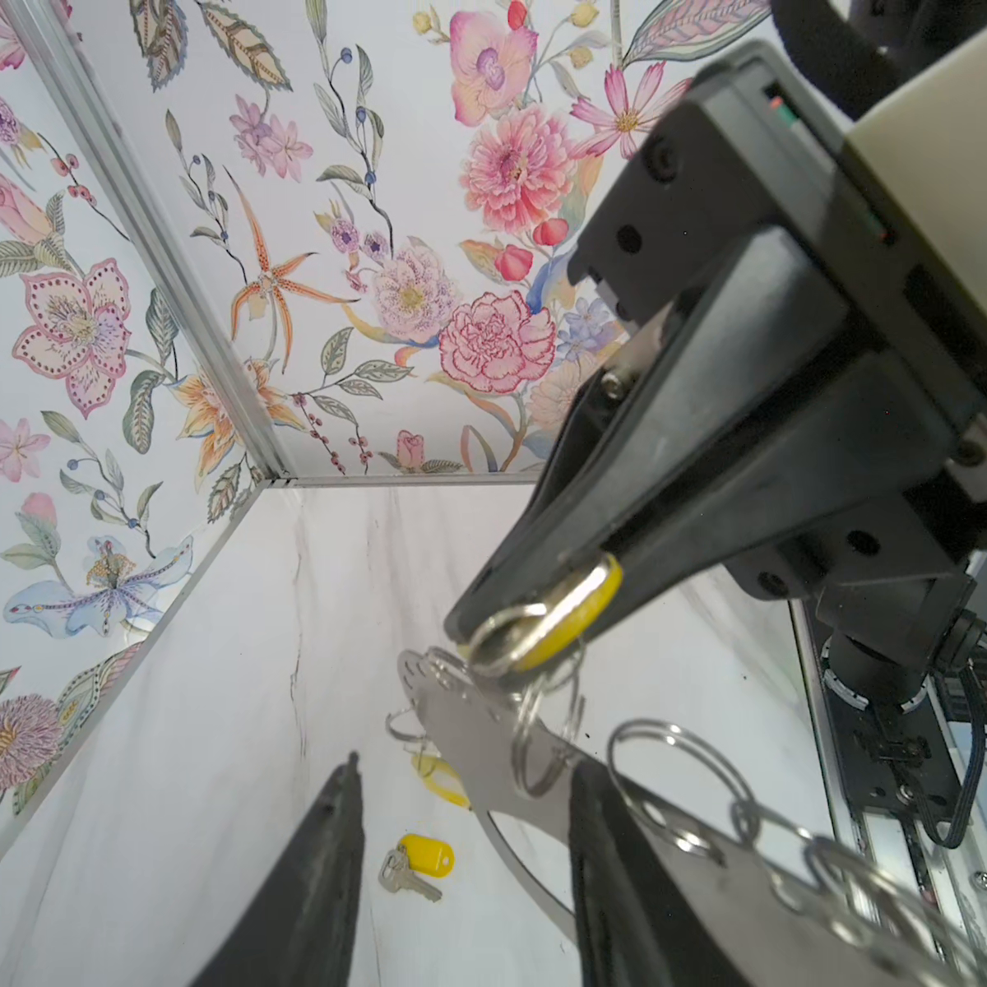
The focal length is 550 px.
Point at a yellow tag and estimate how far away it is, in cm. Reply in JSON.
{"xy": [579, 615], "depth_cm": 8.0}
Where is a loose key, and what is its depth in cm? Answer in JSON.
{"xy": [423, 858], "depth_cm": 43.8}
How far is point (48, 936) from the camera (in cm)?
46.3
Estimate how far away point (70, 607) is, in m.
0.652
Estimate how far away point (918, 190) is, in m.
0.093
